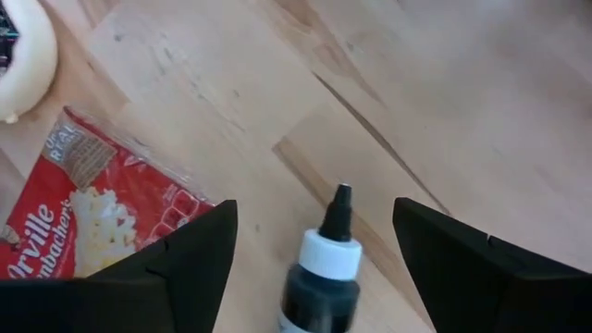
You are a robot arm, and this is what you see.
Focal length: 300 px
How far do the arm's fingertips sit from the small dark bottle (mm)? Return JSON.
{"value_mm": 35}
